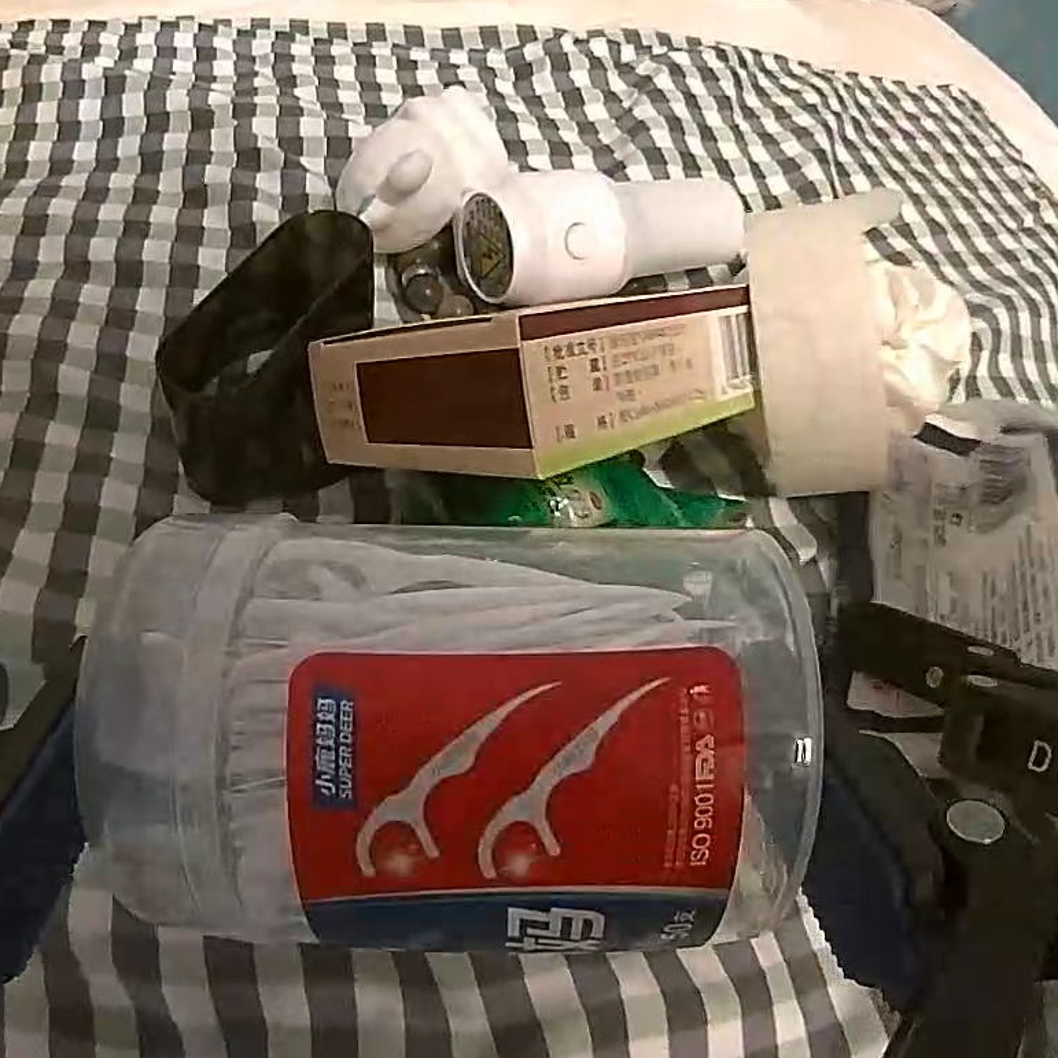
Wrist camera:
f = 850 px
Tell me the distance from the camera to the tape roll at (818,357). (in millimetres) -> It's 185 millimeters away.
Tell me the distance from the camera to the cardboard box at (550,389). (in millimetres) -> It's 151 millimeters away.
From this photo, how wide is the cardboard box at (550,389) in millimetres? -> Somewhere near 30 millimeters.
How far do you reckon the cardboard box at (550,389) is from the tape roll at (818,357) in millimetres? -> Just about 78 millimeters.
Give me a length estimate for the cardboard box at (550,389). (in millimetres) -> Approximately 103 millimeters.
